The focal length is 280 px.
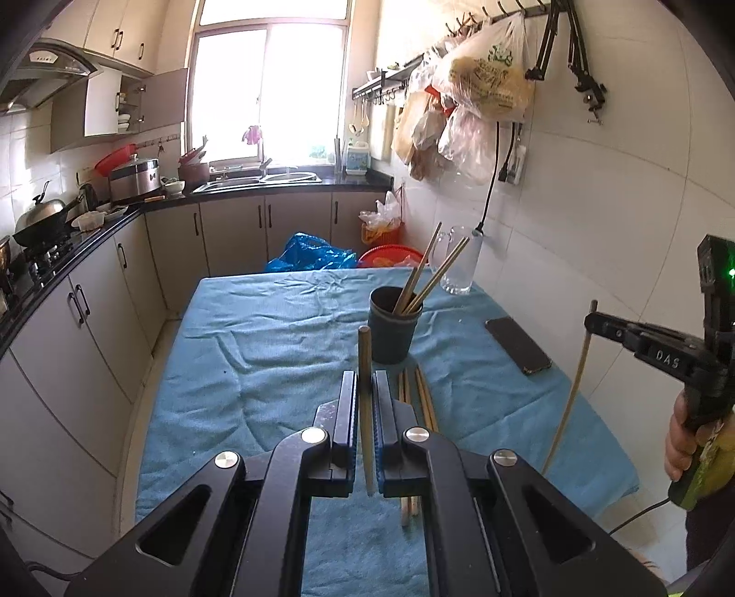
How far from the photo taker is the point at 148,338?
47.59 inches

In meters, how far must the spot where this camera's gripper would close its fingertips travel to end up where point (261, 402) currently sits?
0.284

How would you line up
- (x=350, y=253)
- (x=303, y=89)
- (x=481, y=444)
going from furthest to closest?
(x=303, y=89) > (x=350, y=253) > (x=481, y=444)

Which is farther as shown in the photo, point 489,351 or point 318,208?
point 318,208

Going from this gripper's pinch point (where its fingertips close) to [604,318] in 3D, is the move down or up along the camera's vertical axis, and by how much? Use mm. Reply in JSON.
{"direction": "up", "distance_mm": 24}

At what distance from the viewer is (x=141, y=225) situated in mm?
1117

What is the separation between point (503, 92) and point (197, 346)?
864 millimetres

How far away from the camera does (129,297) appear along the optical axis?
1.024m

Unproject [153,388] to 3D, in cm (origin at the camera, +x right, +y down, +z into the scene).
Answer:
(-107.8, 42.2, 109.4)

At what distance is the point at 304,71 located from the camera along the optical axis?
1.460 metres

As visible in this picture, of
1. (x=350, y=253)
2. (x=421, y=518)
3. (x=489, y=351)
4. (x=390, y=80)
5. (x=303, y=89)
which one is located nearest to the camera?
(x=421, y=518)

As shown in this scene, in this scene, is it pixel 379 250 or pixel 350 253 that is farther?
pixel 379 250

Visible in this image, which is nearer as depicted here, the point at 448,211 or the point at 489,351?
the point at 489,351

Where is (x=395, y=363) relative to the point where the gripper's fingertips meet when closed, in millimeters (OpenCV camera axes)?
(49, 58, 319)

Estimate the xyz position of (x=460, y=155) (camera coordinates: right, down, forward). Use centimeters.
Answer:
(28.6, -45.1, 73.0)

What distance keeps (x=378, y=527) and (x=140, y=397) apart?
1.403 m

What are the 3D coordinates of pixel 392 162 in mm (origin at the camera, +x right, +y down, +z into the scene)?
(153, -820, 1469)

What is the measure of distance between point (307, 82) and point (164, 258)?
1.522m

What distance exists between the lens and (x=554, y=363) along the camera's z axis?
0.467 meters

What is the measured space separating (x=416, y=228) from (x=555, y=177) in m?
0.795

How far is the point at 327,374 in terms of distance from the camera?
0.417 m

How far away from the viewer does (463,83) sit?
20.16 inches

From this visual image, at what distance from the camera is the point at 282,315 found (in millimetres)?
529

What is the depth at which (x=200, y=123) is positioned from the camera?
145.1cm

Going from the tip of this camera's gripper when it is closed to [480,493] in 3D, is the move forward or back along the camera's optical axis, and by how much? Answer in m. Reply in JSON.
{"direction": "back", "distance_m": 0.074}

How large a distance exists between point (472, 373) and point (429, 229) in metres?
0.867

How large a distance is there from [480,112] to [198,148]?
5.372ft
